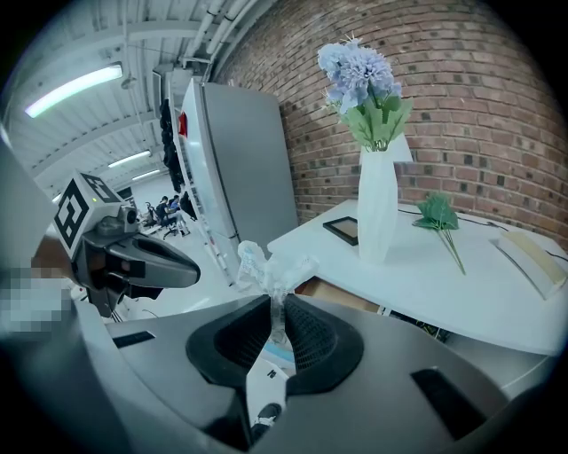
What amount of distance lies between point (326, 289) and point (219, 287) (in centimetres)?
120.8

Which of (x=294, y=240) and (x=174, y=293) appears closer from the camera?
(x=294, y=240)

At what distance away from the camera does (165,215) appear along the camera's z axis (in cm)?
314.8

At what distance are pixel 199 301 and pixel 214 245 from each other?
0.611 m

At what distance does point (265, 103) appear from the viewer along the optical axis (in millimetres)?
663

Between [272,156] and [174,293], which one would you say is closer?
[272,156]

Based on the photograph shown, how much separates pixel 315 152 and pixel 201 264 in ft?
6.412

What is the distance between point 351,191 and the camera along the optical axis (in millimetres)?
716

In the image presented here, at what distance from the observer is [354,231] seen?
1.211 feet

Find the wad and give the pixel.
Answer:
(271, 263)

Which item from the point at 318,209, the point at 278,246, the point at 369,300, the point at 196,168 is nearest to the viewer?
the point at 369,300

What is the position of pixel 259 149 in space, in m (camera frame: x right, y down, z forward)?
(-0.139, -0.456, 0.711)

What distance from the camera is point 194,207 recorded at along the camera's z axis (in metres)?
0.950

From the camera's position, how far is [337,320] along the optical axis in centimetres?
6.5

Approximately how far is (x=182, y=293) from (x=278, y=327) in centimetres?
169.2

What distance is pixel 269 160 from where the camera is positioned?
77.0 centimetres

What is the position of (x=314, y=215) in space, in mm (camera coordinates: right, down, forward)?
(233, -95, 986)

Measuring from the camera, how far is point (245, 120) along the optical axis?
24.02 inches
